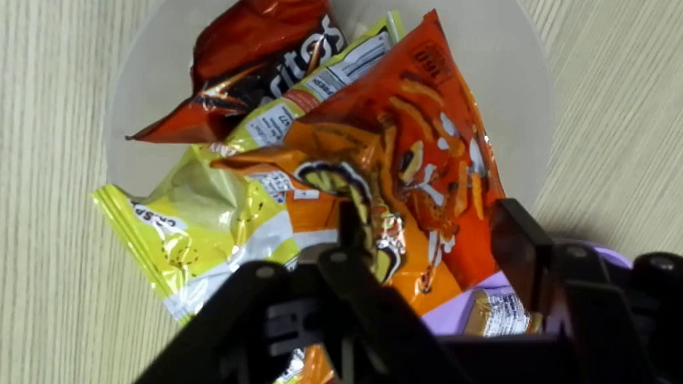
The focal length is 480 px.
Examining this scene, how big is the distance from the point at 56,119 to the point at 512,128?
258 mm

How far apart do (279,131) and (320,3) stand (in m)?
0.07

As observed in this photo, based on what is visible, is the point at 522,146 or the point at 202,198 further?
the point at 522,146

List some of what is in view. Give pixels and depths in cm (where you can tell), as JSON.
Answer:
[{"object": "yellow bag", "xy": [211, 204], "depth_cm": 18.3}, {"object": "orange bag", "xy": [435, 151]}, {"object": "red bag", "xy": [254, 45], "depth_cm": 20.2}, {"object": "bowl", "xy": [510, 78], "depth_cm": 25.2}]

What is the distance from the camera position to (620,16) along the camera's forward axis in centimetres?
29.4

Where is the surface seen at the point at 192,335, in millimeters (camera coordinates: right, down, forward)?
(-30, 28, 96)

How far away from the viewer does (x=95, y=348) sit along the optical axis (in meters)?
0.35

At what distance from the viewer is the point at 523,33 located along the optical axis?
229 mm

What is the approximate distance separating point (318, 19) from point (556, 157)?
0.21 metres

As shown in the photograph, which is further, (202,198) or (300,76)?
(300,76)

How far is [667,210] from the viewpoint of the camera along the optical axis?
0.38 m

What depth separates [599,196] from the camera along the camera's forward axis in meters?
0.36

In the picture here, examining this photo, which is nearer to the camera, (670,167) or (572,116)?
(572,116)

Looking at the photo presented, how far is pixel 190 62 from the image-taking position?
205mm

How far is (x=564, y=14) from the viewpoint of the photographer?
0.29m

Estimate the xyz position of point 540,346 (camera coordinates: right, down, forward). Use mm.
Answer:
(38, 29, 92)

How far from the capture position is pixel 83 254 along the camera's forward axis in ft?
1.04

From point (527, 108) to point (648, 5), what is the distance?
4.75 inches
